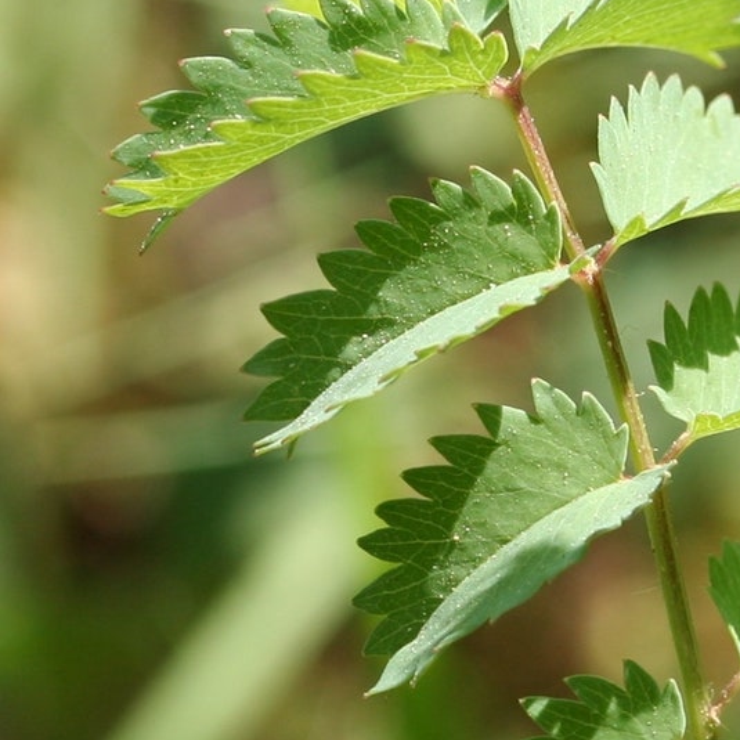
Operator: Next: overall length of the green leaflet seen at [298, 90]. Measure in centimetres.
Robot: approx. 2.0 centimeters
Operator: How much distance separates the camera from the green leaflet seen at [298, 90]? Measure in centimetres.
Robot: approx. 12.7 centimeters
